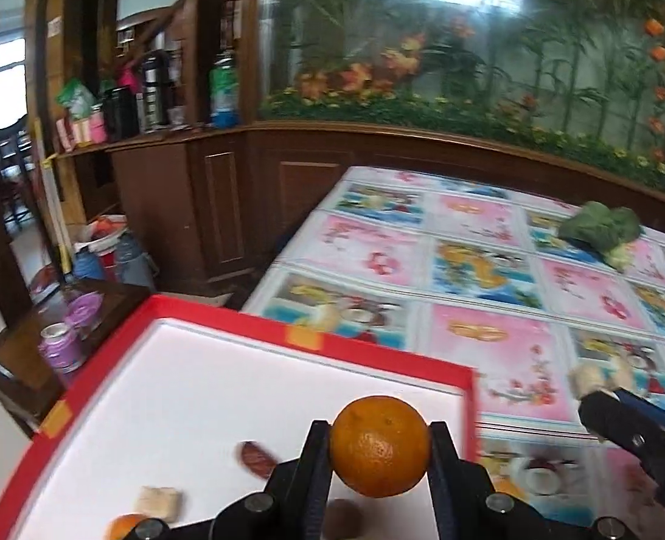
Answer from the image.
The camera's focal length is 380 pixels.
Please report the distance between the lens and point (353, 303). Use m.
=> ~0.345 meters
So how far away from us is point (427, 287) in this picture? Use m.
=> ~0.373 meters
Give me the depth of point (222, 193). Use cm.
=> ~144.7 centimeters
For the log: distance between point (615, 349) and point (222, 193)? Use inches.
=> ~55.7 inches
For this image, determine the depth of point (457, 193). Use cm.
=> ~59.3 centimeters
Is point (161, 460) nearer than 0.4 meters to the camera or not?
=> yep
